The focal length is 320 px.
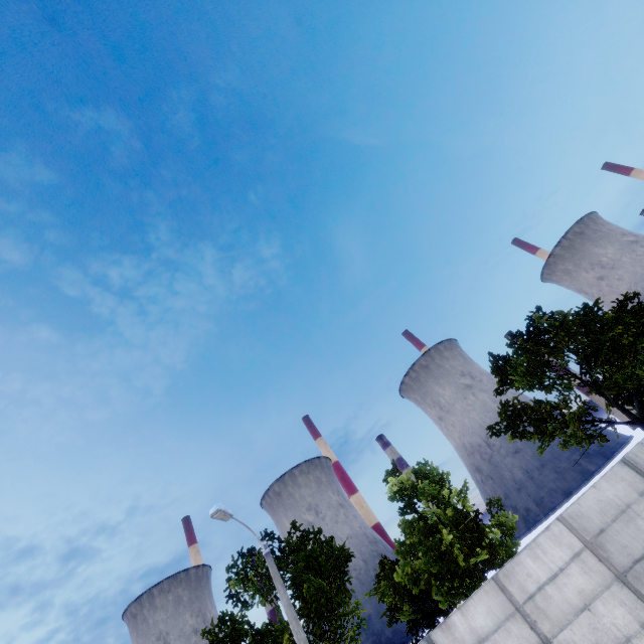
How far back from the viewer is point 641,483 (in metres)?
10.3

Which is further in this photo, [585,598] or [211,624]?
[211,624]

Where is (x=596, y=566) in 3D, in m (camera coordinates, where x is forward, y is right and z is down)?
(9.80, 8.34, 7.42)

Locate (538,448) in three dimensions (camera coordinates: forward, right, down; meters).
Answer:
(15.54, 10.46, 6.09)

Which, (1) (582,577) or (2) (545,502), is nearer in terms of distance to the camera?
(1) (582,577)

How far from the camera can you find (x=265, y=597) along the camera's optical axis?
14.8 meters

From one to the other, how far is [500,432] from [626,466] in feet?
18.3

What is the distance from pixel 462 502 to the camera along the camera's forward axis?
498 inches

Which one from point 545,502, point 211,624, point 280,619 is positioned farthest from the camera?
point 545,502

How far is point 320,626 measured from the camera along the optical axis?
547 inches

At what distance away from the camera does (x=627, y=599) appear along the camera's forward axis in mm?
9242

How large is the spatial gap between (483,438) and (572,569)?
77613 mm

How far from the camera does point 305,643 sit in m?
10.5

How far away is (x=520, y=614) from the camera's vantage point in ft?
32.4

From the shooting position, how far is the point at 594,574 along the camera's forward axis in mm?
9734

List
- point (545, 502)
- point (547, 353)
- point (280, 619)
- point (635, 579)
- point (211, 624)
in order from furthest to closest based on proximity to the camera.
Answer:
point (545, 502) → point (280, 619) → point (547, 353) → point (211, 624) → point (635, 579)

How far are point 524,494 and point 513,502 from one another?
11.1 ft

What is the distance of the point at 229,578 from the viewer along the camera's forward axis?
1683 centimetres

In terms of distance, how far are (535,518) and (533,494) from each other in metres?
4.30

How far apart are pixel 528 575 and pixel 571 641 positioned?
5.26 feet

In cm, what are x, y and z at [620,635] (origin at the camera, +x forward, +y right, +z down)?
(896, 830, 872)

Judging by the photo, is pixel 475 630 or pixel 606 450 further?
pixel 606 450

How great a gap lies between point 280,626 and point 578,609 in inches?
573
